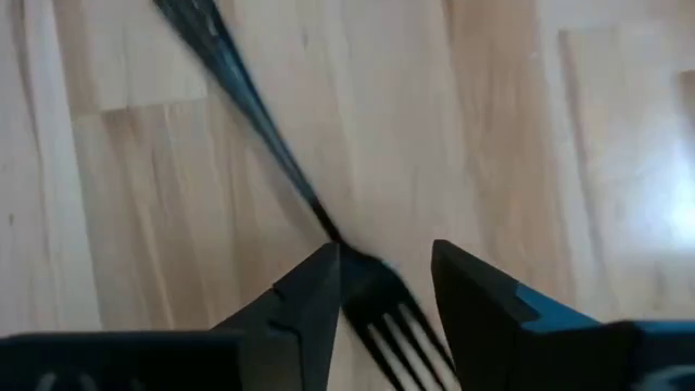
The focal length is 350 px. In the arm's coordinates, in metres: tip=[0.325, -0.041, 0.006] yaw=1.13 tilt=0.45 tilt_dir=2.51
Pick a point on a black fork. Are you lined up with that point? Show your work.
Black fork: pixel (254, 120)
Where the gripper would land: (381, 252)
Error right in the picture ≈ -0.043 m
Error up in the picture ≈ 0.045 m
Picture right, in the arm's axes = (cos(yaw), sin(yaw)) = (cos(1.13), sin(1.13)) = (0.427, 0.904)
Picture up, in the arm's axes = (-sin(yaw), cos(yaw)) = (-0.904, 0.427)
Move = error right × picture right + error up × picture up = -0.043 × (0.427, 0.904) + 0.045 × (-0.904, 0.427) = (-0.059, -0.020) m
Goal = tip + move = (0.325, -0.041) + (-0.059, -0.020) = (0.266, -0.061) m
Length of the move = √((-0.059)² + (-0.020)²) = 0.062 m
Lined up (within 0.02 m)? 0.062 ≥ 0.02, so no
